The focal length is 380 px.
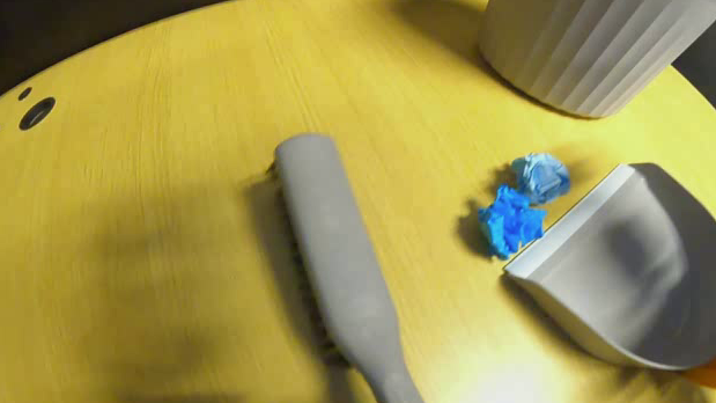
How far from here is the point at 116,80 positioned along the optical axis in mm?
307

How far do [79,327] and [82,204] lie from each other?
10.6 centimetres

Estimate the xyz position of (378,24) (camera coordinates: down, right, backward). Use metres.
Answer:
(-0.214, 0.018, -0.352)

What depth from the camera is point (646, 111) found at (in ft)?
1.083

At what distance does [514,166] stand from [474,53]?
0.170 metres

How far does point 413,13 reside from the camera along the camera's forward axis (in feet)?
1.218

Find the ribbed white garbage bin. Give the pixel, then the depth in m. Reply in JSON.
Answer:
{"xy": [600, 20], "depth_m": 0.203}

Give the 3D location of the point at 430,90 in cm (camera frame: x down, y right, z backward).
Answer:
(-11.1, 6.1, -30.6)

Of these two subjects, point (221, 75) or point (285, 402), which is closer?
point (285, 402)

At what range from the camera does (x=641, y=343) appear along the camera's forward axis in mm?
194

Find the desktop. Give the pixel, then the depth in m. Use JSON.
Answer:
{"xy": [132, 227], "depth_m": 0.227}

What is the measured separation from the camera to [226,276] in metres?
0.214

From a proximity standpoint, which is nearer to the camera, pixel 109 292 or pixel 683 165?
pixel 109 292

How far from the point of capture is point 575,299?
0.704ft

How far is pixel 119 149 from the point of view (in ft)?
0.843

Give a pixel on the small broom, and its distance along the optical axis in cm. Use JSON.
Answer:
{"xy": [351, 290], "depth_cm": 16.2}

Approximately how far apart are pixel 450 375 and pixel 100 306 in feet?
0.781

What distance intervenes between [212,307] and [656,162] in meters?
0.419

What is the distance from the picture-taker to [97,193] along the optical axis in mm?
237
